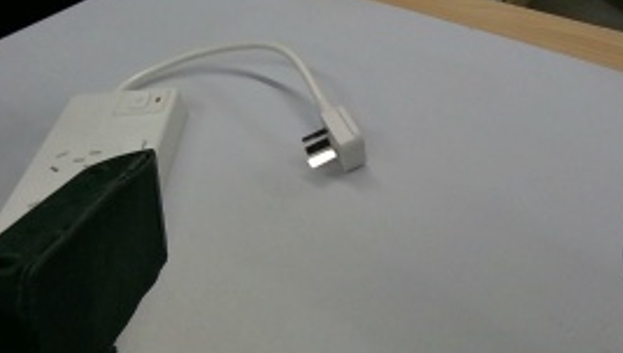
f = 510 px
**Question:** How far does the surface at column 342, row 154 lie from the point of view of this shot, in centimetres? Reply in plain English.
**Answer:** The surface at column 342, row 154 sits about 32.0 centimeters away.

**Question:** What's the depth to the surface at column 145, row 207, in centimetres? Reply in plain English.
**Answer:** Around 8.8 centimeters.

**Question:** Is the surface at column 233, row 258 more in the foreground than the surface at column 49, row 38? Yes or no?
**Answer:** Yes

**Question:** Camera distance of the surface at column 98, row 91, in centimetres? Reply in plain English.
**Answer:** 44.4 centimeters.

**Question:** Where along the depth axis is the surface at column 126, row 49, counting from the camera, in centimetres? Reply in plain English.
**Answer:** The camera is 48.7 centimeters from the surface at column 126, row 49.

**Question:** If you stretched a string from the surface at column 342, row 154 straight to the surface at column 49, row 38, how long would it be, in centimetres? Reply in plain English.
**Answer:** Straight line: 37.1 centimeters.

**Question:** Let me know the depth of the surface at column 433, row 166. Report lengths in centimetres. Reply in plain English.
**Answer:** Somewhere near 33.2 centimeters.

